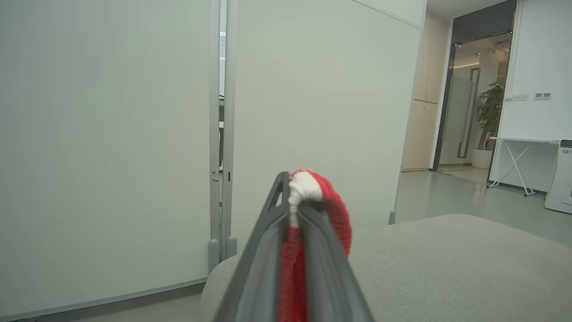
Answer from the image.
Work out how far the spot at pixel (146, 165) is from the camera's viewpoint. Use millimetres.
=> 705 mm
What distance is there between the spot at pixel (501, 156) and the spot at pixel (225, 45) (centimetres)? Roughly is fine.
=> 365 cm
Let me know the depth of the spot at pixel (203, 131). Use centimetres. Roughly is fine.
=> 76 cm
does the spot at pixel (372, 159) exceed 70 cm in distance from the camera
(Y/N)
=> Y
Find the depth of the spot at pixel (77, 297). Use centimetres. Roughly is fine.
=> 68 cm
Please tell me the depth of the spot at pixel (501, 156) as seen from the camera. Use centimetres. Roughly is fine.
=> 276 cm
